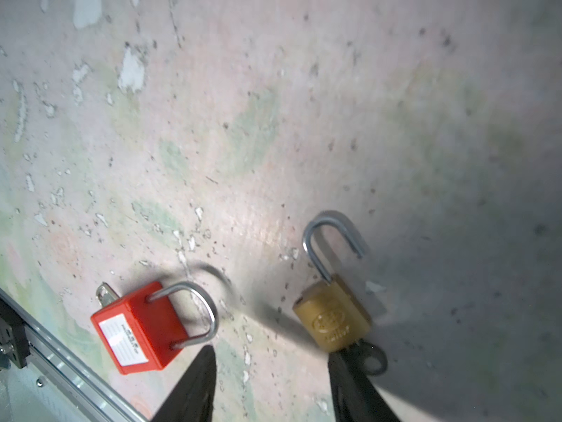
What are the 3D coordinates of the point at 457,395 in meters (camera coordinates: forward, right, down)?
(0.082, 0.060, 0.059)

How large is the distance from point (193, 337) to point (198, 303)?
0.016 m

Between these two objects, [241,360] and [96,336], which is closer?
[241,360]

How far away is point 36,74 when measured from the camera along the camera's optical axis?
12.8 centimetres

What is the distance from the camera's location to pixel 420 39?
6.5 cm

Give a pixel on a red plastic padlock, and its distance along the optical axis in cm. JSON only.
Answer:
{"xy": [141, 329], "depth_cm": 11.2}

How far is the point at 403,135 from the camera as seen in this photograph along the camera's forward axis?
7.1 centimetres

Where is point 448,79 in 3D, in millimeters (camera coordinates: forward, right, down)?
(65, 43, -32)

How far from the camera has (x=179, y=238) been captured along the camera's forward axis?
11.6 centimetres

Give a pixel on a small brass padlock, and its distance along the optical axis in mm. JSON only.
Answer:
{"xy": [331, 317], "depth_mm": 83}

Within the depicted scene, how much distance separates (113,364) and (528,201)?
255 millimetres

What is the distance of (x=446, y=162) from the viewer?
0.069 metres

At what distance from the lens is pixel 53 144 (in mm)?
137

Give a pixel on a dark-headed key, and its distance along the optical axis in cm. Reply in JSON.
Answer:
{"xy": [373, 359], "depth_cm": 8.9}

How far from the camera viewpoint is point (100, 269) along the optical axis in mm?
151

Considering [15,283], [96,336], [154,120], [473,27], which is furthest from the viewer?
[15,283]

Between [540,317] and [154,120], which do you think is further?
[154,120]

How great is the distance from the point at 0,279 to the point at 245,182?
0.320 meters

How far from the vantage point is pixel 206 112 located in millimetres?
93

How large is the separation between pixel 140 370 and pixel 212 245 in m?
0.081
